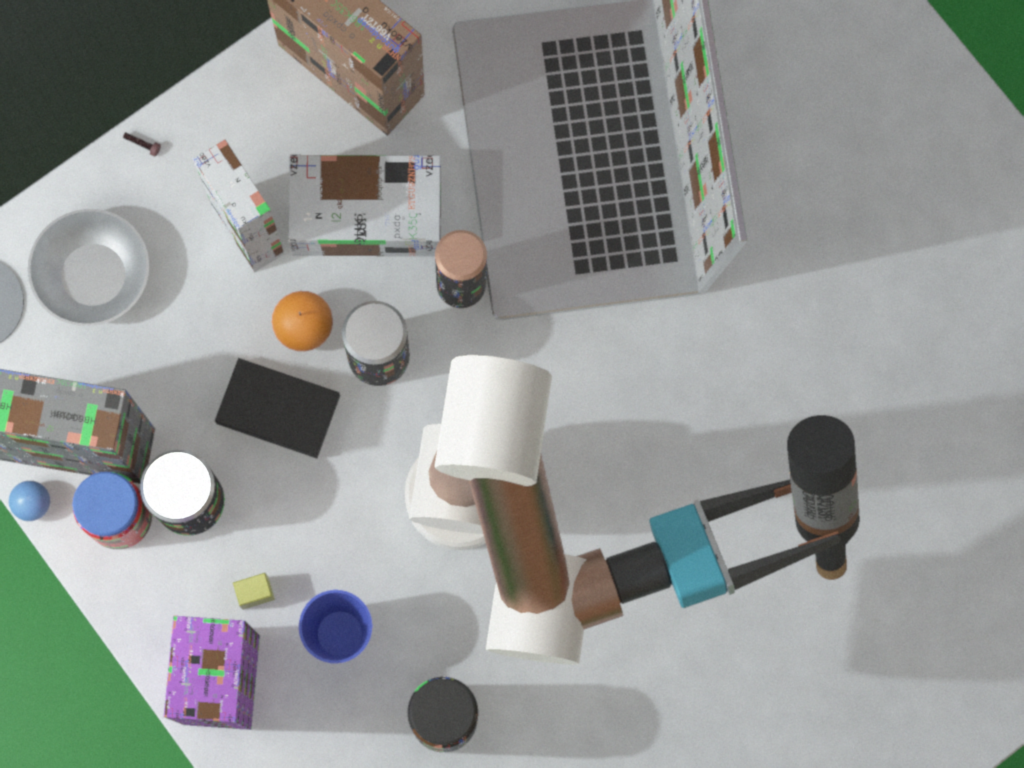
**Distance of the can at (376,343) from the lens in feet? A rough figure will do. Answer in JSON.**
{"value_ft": 8}

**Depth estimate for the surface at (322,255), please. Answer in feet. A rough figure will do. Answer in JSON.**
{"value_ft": 8}

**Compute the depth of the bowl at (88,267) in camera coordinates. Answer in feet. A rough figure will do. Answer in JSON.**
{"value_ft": 8}

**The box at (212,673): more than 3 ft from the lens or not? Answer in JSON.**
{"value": true}

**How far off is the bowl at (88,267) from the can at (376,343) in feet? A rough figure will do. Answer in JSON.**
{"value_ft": 1}

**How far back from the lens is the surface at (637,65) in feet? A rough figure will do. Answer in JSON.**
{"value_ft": 8}

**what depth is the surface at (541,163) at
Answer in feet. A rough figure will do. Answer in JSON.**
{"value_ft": 8}

